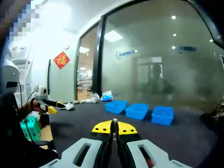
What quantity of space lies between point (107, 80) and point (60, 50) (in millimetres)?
1444

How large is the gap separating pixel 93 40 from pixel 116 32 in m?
0.644

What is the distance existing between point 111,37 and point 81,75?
1.098 metres

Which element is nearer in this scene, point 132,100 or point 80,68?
point 132,100

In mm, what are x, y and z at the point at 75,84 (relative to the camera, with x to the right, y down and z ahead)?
(-983, -42, 1633)

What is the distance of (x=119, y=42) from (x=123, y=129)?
92.3 cm

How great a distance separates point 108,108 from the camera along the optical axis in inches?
19.85

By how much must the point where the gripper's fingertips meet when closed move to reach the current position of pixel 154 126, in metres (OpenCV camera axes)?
(0.183, 0.145, 0.160)

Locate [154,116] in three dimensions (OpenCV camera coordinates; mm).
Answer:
(200, 153, 316)

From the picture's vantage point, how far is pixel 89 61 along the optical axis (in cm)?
132.4

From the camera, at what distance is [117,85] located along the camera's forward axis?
0.846m

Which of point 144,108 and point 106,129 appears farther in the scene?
point 144,108

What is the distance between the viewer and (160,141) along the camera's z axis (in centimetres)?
17.5

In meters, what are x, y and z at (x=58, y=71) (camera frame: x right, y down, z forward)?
(-1.293, -0.342, 1.297)

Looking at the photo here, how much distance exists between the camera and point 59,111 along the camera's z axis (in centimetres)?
40.3

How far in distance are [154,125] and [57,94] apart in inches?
71.72

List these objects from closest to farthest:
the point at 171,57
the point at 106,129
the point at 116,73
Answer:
1. the point at 106,129
2. the point at 171,57
3. the point at 116,73

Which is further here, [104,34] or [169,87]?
[104,34]

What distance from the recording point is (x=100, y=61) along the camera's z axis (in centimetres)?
100.1

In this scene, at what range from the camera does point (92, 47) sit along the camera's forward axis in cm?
125.2

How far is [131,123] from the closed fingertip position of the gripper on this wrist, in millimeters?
268

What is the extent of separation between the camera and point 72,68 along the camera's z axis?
154.3 cm

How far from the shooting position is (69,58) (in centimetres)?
145.0

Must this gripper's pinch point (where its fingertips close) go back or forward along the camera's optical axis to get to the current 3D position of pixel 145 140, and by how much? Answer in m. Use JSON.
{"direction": "back", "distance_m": 0.075}

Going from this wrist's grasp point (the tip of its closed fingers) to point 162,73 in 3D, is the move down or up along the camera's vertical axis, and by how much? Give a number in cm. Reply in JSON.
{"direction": "up", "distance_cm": 16.4}

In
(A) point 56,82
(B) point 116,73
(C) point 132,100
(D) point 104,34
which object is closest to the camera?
(C) point 132,100

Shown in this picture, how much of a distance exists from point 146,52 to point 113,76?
46.0 centimetres
